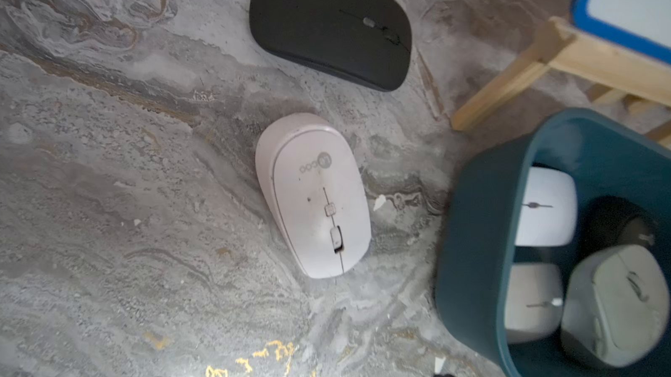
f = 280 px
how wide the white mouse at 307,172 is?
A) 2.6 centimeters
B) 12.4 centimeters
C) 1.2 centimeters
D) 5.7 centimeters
D)

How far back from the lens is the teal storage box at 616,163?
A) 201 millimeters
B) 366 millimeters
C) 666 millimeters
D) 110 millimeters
A)

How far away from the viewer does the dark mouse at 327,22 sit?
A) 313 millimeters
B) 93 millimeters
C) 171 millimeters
C)

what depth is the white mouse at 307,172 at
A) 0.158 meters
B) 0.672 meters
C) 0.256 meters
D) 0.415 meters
A)

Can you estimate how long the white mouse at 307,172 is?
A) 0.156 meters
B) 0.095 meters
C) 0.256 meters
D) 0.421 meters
B)

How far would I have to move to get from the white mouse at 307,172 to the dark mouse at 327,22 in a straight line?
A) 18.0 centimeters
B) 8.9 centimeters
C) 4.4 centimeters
B)

